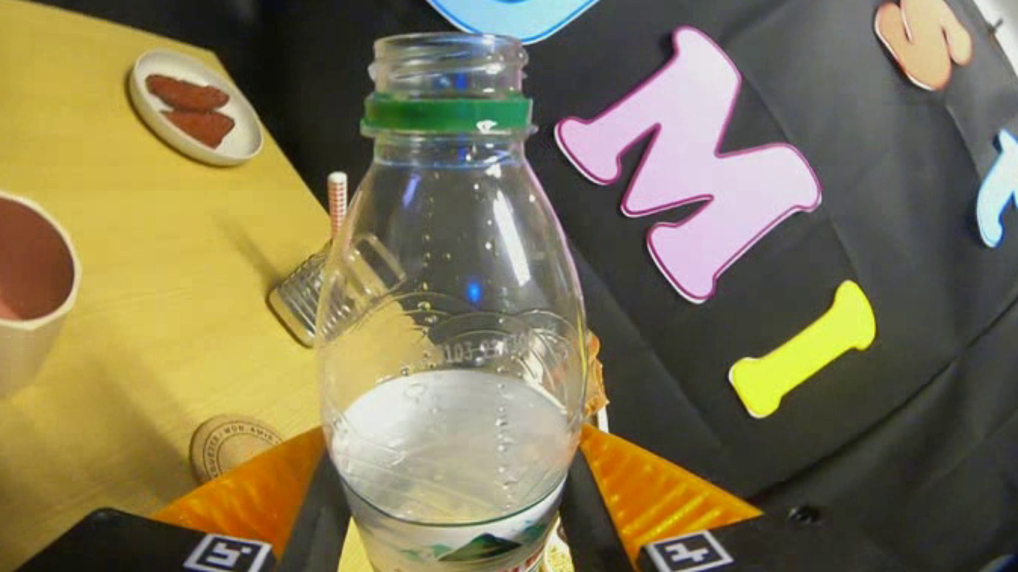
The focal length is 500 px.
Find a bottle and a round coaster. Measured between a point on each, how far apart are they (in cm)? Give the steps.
Bottle: at (454, 324), depth ≈ 9.2 cm
Round coaster: at (232, 445), depth ≈ 26.6 cm
Difference across the image ≈ 20.4 cm
Depth difference = 26.6 - 9.2 = 17.4 cm
Straight-line distance = √(difference across the image² + depth difference²) = √(20.4² + 17.4²) = 26.8 cm
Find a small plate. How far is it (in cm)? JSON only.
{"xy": [194, 108], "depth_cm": 55.3}
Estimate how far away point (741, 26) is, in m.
0.60
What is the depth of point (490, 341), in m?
0.09
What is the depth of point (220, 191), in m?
0.50
